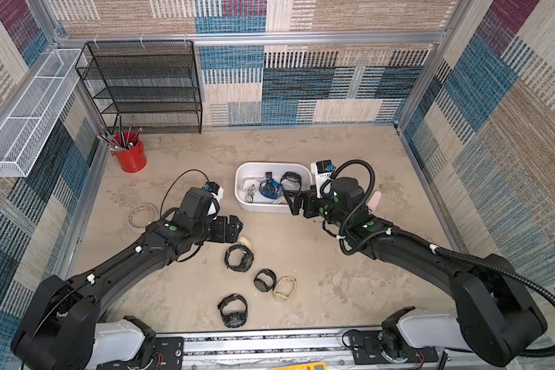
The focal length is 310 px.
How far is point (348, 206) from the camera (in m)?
0.674
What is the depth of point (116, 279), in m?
0.483
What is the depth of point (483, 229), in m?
0.857
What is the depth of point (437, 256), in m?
0.514
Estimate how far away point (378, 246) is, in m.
0.610
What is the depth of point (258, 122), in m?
1.257
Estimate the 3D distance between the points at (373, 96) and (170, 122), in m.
0.796
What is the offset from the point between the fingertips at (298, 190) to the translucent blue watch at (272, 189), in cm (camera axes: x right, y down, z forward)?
-5.7, 1.2, 15.6
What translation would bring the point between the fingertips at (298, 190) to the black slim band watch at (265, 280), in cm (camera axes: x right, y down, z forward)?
-9.4, 24.8, -1.7
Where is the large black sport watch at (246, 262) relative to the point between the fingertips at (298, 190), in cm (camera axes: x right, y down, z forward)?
-14.6, 19.5, -2.5
